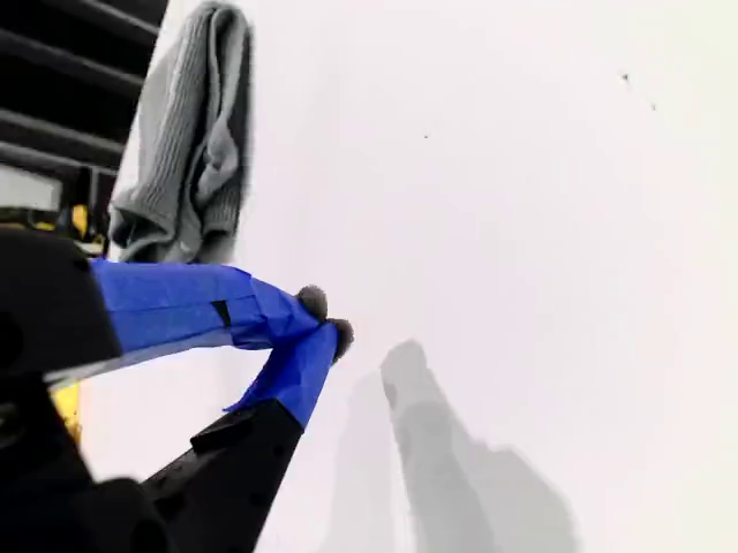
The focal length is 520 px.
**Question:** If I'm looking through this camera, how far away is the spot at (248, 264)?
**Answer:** 24.6 cm

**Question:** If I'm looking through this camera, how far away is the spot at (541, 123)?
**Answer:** 13.0 cm

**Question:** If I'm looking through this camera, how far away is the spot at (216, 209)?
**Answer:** 26.8 cm

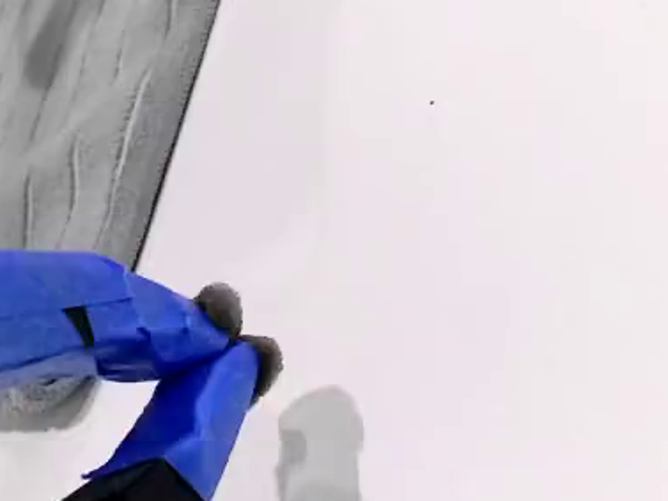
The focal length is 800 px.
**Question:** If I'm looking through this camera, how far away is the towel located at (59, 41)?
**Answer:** 27.7 cm

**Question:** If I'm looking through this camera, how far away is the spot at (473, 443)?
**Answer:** 13.7 cm

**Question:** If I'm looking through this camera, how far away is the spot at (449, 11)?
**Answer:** 17.0 cm

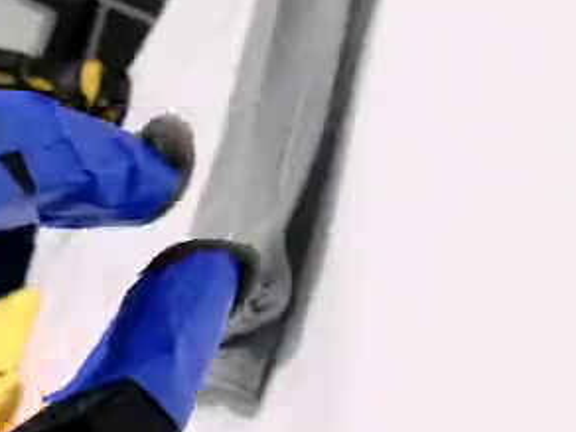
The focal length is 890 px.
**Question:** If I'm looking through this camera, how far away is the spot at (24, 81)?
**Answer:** 58.9 cm

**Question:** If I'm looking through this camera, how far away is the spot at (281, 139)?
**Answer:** 31.1 cm

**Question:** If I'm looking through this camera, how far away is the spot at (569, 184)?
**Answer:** 20.1 cm

